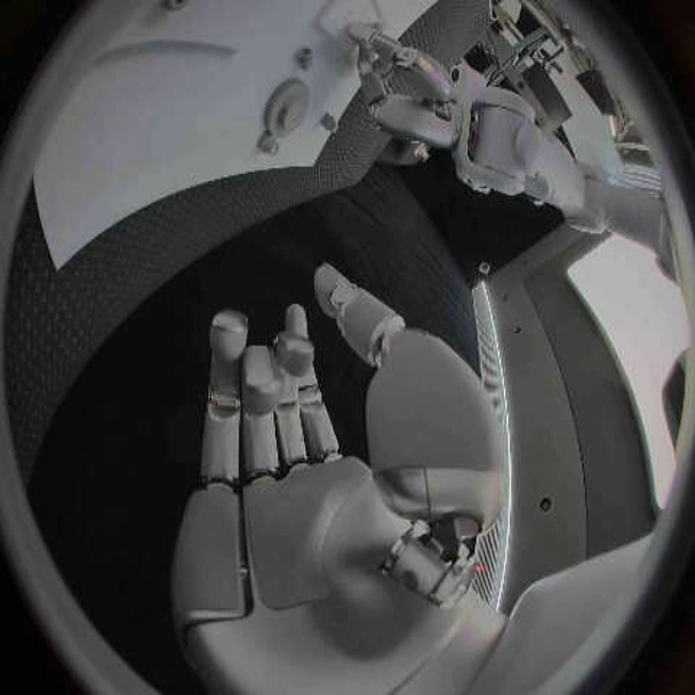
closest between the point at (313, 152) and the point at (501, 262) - the point at (313, 152)
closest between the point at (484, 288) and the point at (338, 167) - the point at (338, 167)
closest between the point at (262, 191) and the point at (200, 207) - the point at (200, 207)
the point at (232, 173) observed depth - 17.4 cm
